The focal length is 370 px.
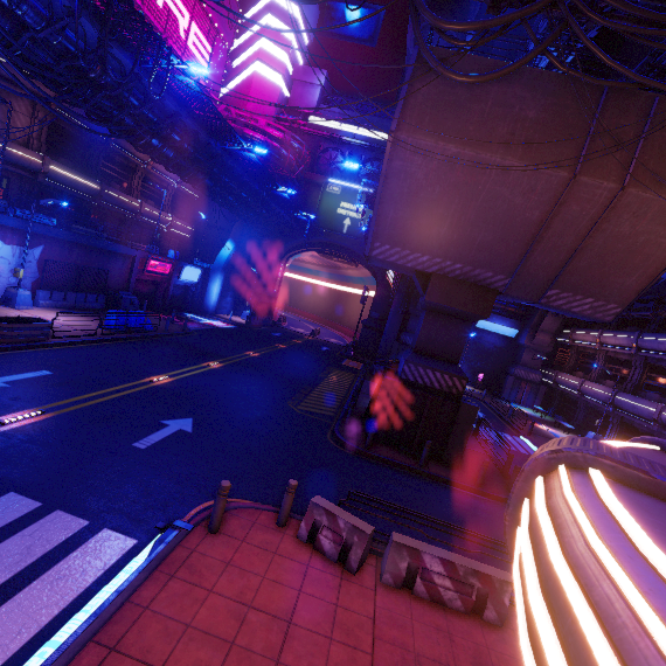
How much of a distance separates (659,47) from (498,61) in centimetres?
408

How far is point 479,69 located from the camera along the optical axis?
1183 centimetres

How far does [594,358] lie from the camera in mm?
34812

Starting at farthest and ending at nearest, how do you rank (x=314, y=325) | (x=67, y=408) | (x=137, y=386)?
(x=314, y=325)
(x=137, y=386)
(x=67, y=408)

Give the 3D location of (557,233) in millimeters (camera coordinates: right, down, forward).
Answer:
(7701, -3398, 12913)

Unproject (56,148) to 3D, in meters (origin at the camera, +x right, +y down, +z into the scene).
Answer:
(-19.98, -13.24, 27.74)

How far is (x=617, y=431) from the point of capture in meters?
28.1

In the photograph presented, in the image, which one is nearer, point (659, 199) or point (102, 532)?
point (102, 532)

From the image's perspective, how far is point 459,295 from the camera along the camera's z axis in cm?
1544

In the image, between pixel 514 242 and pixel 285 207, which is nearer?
pixel 514 242

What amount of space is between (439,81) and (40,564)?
1538 cm

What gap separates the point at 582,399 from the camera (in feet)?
108

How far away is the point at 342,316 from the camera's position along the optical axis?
70934 millimetres

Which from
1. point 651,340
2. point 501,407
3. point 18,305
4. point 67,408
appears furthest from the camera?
point 501,407

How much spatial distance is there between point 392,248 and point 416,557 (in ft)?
37.1

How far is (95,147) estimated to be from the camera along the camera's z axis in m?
30.2

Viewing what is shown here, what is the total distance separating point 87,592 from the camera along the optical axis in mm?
5636

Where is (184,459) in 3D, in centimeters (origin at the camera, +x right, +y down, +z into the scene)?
(-414, 353, 1026)

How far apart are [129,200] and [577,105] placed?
3450 cm

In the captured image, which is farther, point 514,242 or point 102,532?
point 514,242

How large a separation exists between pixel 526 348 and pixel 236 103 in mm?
42706

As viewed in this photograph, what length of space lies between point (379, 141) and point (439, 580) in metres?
45.9

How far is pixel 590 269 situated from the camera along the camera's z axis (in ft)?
44.1
